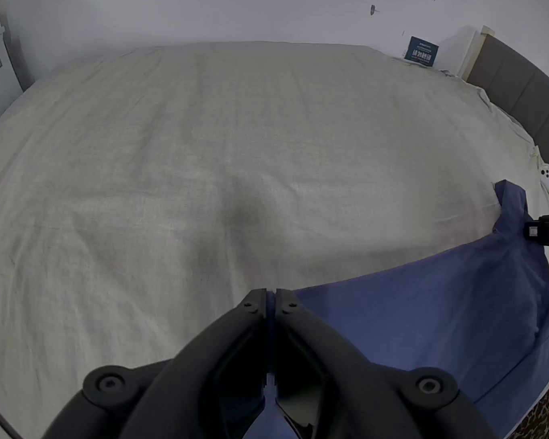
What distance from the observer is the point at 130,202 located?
0.245m

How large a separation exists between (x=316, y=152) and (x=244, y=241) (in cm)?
17.2

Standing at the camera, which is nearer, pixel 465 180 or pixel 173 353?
pixel 173 353

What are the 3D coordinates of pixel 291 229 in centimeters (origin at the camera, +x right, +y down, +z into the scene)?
(1.9, 1.1, 25.2)

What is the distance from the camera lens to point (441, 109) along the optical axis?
0.459 metres

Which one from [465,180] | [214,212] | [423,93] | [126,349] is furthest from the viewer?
[423,93]

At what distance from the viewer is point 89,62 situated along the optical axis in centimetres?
50.5

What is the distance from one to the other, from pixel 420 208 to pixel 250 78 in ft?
1.375

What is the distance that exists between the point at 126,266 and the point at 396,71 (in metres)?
0.859

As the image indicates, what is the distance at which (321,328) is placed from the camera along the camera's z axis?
8.0cm

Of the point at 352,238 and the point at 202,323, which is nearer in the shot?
the point at 202,323

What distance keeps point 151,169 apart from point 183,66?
0.373 meters

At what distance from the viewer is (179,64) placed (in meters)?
0.463

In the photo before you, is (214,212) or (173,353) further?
(214,212)

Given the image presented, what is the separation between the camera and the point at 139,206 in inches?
9.60

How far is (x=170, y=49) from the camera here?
0.544 meters

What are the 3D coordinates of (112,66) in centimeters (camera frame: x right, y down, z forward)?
(-50.9, -45.7, 47.3)

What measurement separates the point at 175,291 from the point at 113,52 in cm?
95.0

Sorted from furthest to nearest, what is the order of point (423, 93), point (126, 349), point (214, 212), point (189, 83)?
point (423, 93) > point (189, 83) > point (214, 212) > point (126, 349)

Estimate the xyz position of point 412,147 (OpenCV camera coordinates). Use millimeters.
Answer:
(256, -125, 355)

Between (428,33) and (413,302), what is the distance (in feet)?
3.675

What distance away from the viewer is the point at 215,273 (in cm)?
21.9

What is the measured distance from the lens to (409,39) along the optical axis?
655 millimetres
